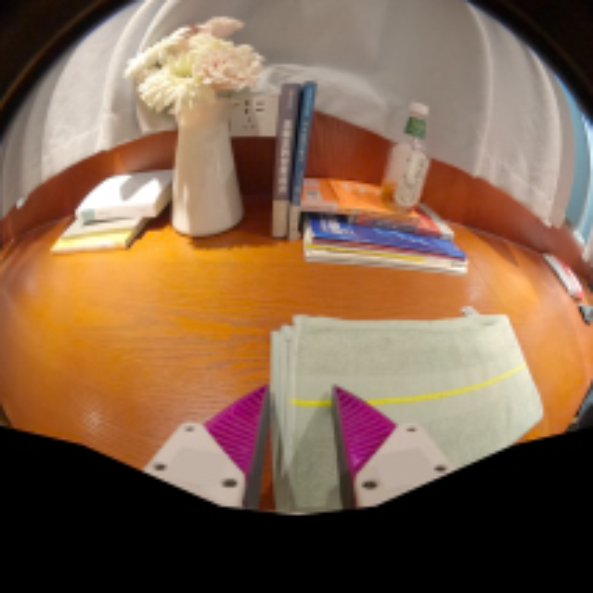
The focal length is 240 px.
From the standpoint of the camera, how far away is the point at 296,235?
373mm

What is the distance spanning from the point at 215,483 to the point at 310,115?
34.5 centimetres

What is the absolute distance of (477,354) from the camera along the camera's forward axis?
23.2cm

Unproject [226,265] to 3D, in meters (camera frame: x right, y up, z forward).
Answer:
(-0.094, 0.041, 0.320)

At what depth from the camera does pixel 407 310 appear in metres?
0.287

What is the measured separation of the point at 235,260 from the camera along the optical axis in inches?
12.95

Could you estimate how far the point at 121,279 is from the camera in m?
0.285

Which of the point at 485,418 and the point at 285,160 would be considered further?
the point at 285,160

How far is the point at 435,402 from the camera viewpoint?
19.4cm

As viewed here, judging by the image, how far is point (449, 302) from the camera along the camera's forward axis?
1.002ft

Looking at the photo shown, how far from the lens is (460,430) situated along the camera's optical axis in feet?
0.554

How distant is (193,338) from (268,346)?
80 millimetres

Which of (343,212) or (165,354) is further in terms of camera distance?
(343,212)

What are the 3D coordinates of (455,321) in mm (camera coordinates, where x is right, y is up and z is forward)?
(208, -33, 269)

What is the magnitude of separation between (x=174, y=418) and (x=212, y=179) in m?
0.321

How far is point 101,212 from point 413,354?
1.842ft

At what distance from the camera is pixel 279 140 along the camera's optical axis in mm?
268

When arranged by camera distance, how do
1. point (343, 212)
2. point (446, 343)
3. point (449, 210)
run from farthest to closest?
point (449, 210)
point (343, 212)
point (446, 343)

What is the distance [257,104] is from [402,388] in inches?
18.43

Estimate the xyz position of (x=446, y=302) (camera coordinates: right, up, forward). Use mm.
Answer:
(218, -8, 305)

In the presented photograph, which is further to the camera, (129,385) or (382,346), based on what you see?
(382,346)

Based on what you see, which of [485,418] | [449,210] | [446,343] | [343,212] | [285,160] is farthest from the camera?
[449,210]

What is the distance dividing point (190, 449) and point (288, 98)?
0.344 m
